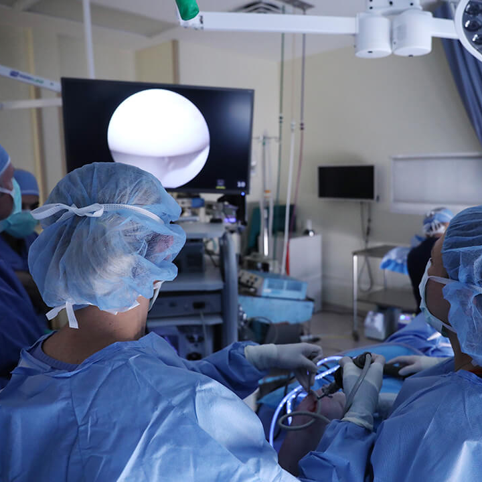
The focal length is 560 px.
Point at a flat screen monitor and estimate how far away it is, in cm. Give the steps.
Location: (162, 132)
Edges: (63, 112), (250, 147)
Size in pixels = √((250 - 63)² + (147 - 112)²) = 190 px
Actual size ≈ 57.2 cm
Depth = focal length × actual size / size in pixels = 560 × 57.2 / 190 = 168.6 cm
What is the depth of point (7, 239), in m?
2.056
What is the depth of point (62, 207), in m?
0.926
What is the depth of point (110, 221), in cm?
91.7
